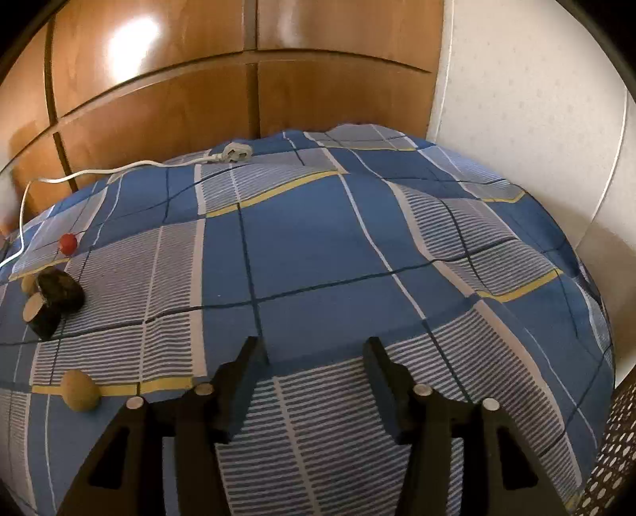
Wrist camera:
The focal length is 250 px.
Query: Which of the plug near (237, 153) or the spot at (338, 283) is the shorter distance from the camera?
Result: the spot at (338, 283)
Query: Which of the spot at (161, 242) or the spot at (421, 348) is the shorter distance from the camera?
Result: the spot at (421, 348)
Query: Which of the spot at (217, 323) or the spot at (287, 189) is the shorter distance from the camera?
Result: the spot at (217, 323)
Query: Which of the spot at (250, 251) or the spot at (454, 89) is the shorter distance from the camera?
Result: the spot at (250, 251)
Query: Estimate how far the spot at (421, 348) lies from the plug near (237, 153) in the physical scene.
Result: 29.4 centimeters
